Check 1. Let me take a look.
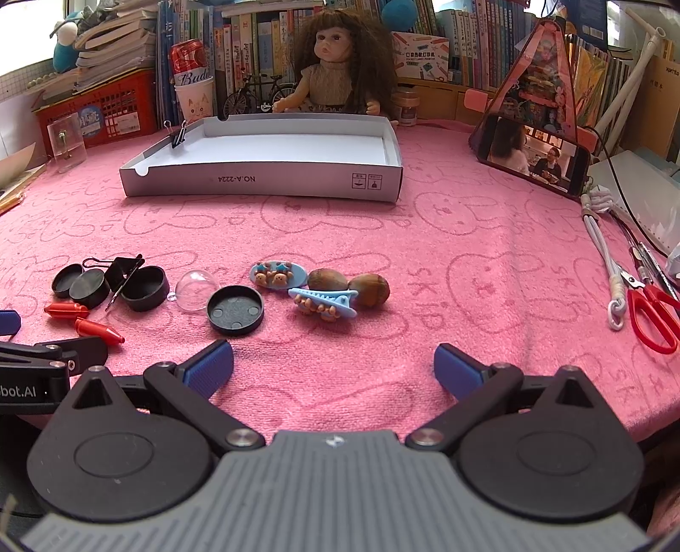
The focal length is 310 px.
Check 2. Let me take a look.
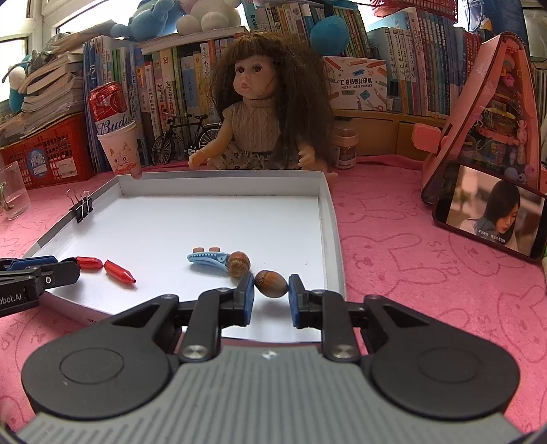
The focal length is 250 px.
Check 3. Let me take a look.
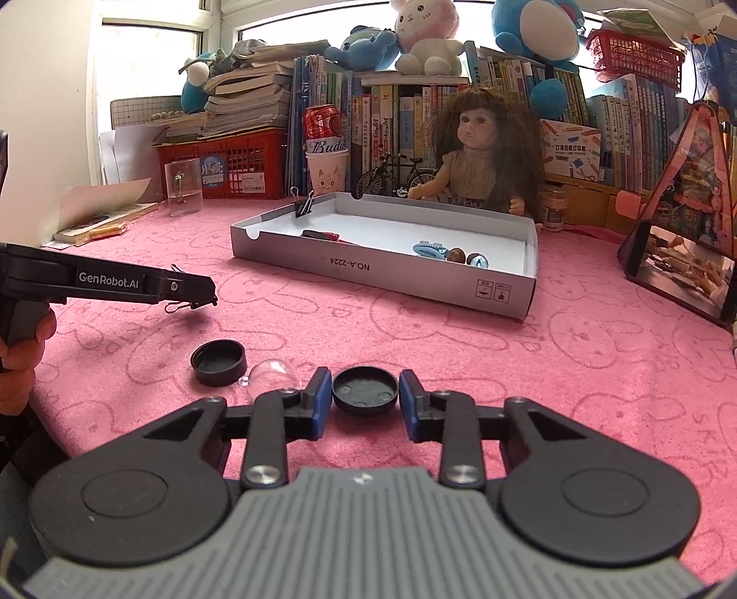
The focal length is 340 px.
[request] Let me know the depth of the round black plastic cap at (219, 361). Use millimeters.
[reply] approx. 195 millimeters
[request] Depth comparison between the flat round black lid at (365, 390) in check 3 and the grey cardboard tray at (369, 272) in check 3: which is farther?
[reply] the grey cardboard tray
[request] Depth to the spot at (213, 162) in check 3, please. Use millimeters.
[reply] approx. 700 millimeters
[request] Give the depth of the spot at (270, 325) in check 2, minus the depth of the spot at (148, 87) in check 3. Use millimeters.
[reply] -497 millimeters
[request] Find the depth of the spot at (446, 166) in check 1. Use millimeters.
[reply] approx. 384 millimeters
